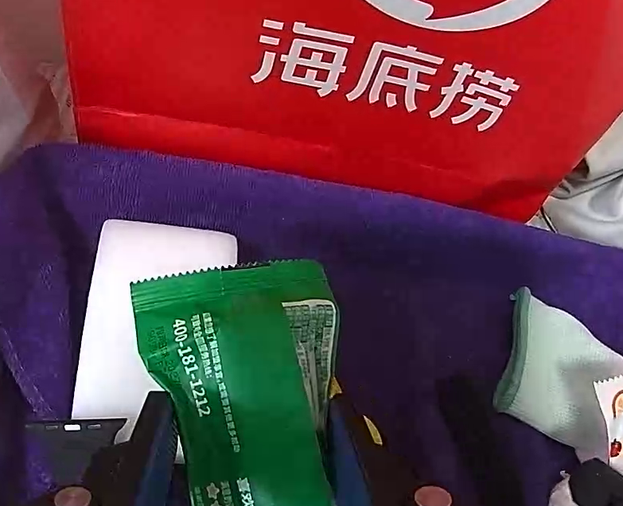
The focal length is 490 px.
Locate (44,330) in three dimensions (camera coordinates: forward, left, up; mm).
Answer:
(149, 91, -26)

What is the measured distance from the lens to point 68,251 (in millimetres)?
166

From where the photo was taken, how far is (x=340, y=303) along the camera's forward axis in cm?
20.6

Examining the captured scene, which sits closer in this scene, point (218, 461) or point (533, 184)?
point (218, 461)

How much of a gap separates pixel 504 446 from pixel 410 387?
0.054 meters

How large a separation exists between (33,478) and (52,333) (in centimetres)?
5.1

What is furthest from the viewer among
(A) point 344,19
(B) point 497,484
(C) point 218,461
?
(B) point 497,484

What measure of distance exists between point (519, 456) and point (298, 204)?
0.148 metres

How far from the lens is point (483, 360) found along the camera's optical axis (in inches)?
8.43

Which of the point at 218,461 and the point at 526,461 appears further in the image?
the point at 526,461

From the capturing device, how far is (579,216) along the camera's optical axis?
0.271 m

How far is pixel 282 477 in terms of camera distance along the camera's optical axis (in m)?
0.109

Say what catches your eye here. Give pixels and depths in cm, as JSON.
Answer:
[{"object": "green sachet", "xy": [256, 462], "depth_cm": 11.1}, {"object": "white block", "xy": [112, 313], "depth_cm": 14.6}]

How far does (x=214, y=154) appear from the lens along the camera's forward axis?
0.624ft

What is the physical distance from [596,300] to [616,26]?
0.154 meters

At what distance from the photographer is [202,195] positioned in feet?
0.605

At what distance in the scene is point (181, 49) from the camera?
0.149 m

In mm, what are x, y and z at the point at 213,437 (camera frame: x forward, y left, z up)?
(112, 23, -45)
